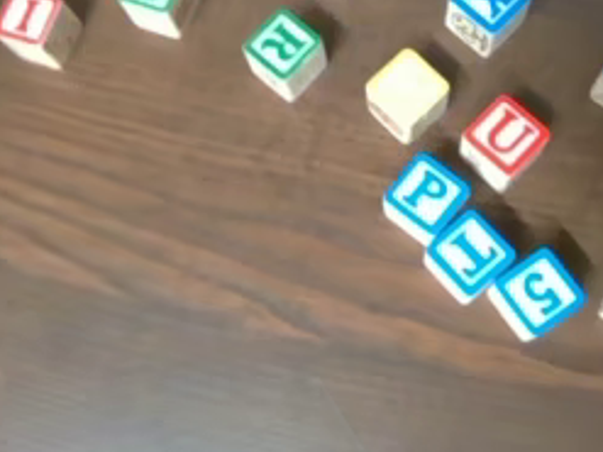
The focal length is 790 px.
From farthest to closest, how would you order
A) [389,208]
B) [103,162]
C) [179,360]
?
[103,162] → [179,360] → [389,208]

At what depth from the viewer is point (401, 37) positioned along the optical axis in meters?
0.418

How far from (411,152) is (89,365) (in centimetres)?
19.4

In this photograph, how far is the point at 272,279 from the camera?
399 millimetres

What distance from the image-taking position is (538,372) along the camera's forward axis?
37.4cm

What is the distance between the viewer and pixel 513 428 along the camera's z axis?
0.370 metres

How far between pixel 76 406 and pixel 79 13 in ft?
0.707

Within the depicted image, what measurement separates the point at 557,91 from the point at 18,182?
0.946 feet

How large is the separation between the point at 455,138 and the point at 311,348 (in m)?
0.128

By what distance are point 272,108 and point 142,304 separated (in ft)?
0.397

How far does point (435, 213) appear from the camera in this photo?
0.366 meters

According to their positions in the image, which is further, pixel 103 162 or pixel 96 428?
pixel 103 162

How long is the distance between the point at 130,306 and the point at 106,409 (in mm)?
51

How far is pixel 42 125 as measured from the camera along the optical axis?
1.418ft

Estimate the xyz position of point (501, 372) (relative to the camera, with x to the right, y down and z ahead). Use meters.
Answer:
(0.095, 0.069, 0.376)

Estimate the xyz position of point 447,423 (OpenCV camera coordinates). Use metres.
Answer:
(0.069, 0.092, 0.374)

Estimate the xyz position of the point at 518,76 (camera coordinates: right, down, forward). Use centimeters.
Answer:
(11.3, -7.7, 40.6)

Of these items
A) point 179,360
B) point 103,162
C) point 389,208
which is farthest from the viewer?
point 103,162

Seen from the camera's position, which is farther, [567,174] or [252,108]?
[252,108]

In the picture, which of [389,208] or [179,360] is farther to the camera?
[179,360]

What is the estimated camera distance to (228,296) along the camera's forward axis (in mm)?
400

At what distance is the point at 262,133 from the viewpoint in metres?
0.416

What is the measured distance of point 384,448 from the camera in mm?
375
